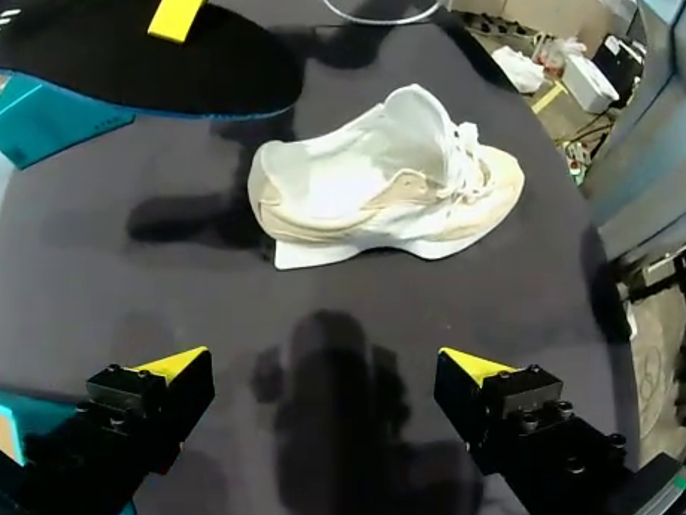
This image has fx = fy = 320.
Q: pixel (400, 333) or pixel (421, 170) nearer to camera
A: Pixel (421, 170)
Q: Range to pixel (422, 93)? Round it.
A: Roughly 18cm
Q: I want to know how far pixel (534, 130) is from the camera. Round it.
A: Roughly 40cm
